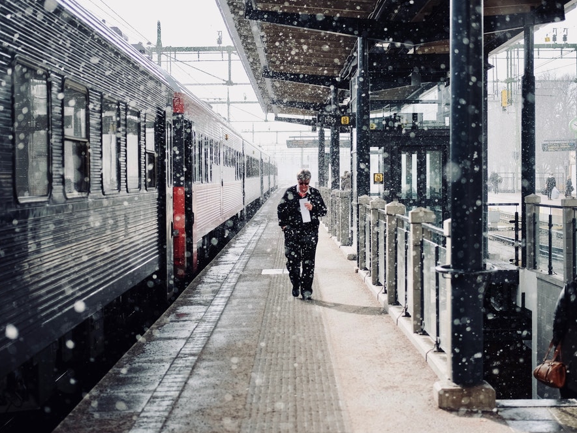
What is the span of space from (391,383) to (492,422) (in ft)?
3.27

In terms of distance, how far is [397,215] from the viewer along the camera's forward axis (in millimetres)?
7586

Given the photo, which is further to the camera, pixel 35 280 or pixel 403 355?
pixel 403 355

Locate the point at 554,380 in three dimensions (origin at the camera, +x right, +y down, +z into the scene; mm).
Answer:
(1827, 1125, 5005)

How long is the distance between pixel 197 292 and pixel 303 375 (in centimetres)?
430

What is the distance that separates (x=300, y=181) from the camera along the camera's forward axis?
8.69m

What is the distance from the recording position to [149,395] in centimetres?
505

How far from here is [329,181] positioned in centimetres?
2691

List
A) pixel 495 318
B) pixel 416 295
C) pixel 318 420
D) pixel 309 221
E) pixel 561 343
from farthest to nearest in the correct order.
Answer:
pixel 495 318 → pixel 309 221 → pixel 416 295 → pixel 561 343 → pixel 318 420

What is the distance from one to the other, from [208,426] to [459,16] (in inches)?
118

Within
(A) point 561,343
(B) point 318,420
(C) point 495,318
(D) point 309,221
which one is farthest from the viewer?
(C) point 495,318

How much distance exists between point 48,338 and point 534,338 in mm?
8628

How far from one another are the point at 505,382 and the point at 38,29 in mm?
10985

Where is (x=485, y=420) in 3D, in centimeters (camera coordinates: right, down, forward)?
(121, 125, 447)

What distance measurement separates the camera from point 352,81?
1681 cm

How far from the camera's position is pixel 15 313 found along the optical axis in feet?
14.9

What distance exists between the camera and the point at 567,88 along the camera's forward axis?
239ft

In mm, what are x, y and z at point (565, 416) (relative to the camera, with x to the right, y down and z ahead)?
(1706, 1233, 4491)

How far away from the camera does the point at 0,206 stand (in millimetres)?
4401

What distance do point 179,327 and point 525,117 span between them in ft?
24.9

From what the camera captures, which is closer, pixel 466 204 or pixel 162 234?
pixel 466 204

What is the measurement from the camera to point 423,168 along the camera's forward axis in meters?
16.7

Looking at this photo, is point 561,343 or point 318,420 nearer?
point 318,420
